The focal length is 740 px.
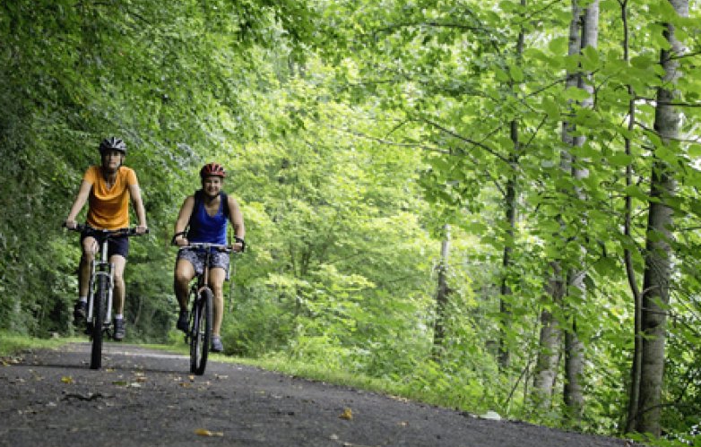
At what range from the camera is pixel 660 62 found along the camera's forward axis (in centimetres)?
652

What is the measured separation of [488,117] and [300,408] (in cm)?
436

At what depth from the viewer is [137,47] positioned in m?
11.6

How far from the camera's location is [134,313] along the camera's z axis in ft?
131

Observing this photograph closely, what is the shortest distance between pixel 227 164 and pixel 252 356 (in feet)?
20.6

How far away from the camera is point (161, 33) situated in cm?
1190

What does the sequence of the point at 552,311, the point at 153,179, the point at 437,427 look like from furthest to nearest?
the point at 153,179 > the point at 552,311 > the point at 437,427

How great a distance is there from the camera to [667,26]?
724cm

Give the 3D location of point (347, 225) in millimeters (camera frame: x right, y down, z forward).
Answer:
(-86, 50, 19954)

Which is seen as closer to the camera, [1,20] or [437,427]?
[437,427]

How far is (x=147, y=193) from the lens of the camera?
48.1 ft

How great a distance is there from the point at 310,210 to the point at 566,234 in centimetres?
1307

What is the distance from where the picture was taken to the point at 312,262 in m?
20.5

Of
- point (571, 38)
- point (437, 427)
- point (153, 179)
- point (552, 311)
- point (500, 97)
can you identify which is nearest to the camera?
point (437, 427)

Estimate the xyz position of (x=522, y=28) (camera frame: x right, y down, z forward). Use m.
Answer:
(2.52, -2.87, 10.87)

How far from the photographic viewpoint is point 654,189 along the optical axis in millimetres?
7173

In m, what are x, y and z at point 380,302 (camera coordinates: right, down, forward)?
(0.54, 1.42, 13.32)

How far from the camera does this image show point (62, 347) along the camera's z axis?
51.7 ft

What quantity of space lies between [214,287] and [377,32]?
5918 millimetres

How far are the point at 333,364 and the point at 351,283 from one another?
190 inches

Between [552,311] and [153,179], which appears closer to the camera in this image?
[552,311]

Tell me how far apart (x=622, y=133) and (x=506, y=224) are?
198 cm

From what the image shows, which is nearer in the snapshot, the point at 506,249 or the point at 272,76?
the point at 506,249
